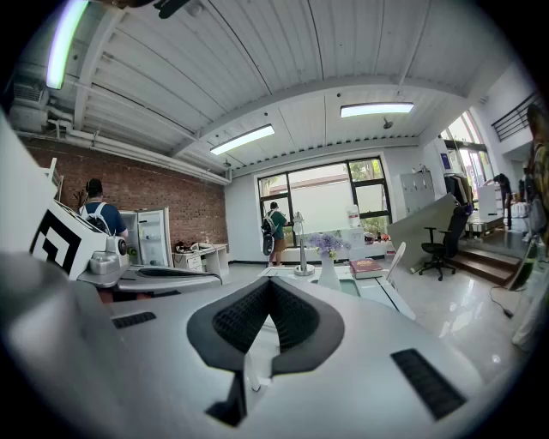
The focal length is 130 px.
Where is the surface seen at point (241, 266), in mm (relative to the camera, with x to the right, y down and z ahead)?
(-911, 1432, 3516)

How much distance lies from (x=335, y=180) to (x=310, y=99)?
2.137 meters

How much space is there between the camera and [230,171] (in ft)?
12.383

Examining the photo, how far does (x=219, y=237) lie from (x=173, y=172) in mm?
2135

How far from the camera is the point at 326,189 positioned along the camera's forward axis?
10.670ft

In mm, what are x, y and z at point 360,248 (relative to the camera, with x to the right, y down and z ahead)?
(1830, 673, 2383)

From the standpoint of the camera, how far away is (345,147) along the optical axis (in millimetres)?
2718

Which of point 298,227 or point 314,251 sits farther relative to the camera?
point 314,251

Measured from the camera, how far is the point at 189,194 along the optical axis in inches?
111.68

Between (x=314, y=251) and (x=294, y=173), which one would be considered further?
(x=294, y=173)

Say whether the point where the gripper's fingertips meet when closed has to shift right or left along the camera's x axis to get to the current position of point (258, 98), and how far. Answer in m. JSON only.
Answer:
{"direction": "left", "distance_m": 0.202}

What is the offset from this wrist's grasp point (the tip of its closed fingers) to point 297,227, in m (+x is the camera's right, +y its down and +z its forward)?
(0.142, 0.012, 0.620)

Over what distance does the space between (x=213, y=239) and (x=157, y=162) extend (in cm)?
235.8

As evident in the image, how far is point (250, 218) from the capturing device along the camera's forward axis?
3720 millimetres

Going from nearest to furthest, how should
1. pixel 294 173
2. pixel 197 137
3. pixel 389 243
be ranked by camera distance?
pixel 197 137 < pixel 389 243 < pixel 294 173

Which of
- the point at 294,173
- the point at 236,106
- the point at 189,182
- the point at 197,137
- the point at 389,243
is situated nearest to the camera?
the point at 236,106

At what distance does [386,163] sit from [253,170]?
3.540 meters

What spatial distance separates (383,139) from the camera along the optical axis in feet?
7.664

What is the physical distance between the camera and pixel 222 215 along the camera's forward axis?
12.798 feet

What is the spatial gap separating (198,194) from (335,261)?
383.3 centimetres

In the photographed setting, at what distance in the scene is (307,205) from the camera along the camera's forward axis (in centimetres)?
341.9

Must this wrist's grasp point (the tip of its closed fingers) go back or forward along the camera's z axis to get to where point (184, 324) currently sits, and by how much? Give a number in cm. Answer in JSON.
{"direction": "back", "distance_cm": 5.7}

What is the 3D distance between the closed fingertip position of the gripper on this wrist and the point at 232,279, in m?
3.041

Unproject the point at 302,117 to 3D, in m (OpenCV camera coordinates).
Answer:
(0.501, -1.713, 1.894)

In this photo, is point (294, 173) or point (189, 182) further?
point (294, 173)

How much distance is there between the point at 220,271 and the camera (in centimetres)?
281.2

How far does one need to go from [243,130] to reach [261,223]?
2.375 m
